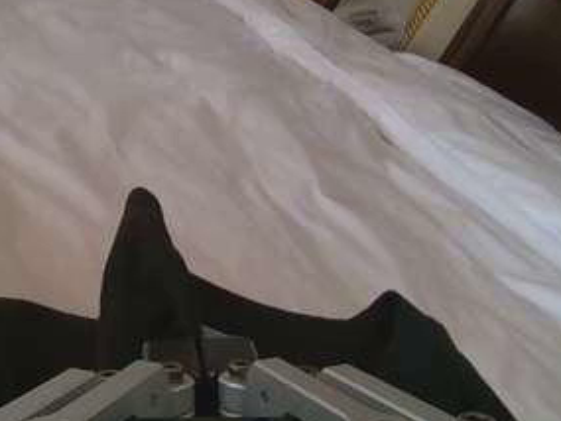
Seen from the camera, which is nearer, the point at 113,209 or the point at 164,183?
the point at 113,209

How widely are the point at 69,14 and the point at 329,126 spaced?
33.9 centimetres

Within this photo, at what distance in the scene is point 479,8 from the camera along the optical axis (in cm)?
227.7

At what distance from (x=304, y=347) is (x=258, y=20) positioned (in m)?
1.176

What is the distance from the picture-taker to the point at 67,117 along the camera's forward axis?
564 millimetres

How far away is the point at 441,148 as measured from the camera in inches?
43.76

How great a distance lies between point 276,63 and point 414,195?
34.4 centimetres

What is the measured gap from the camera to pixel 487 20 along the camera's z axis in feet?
7.406

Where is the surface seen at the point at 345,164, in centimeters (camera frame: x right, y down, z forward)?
(6.7, -5.1, 86.2)

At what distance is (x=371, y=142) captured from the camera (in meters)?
1.022

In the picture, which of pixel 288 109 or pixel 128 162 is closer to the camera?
pixel 128 162

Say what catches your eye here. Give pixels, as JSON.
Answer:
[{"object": "black fabric", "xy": [144, 252]}]

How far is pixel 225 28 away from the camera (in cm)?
123.9

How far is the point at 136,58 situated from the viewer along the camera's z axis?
0.791m

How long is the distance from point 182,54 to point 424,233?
1.104 feet

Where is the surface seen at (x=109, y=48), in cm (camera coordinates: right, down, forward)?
(-17.5, -16.7, 77.0)

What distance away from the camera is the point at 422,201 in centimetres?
93.4

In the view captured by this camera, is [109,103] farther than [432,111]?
No
